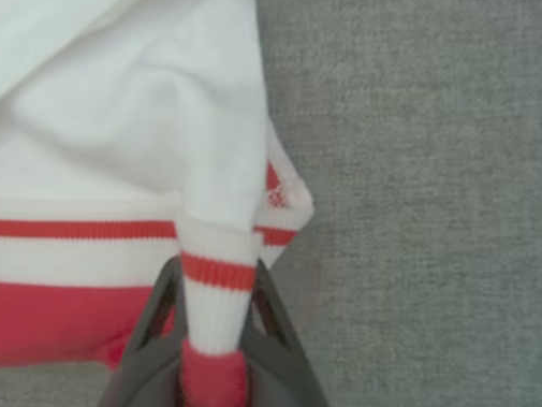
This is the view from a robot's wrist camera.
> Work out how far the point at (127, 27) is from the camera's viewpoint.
10.0 centimetres.
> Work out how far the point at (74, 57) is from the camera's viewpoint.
9.9 centimetres.
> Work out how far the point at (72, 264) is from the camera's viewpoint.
10.3 centimetres.
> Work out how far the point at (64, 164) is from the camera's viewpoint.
10.2 centimetres.
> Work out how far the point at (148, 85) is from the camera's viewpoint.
9.5 centimetres.
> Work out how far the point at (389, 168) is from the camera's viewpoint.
11.4 centimetres.
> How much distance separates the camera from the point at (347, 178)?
11.5 centimetres.
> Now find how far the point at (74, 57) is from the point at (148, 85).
1.7 centimetres.
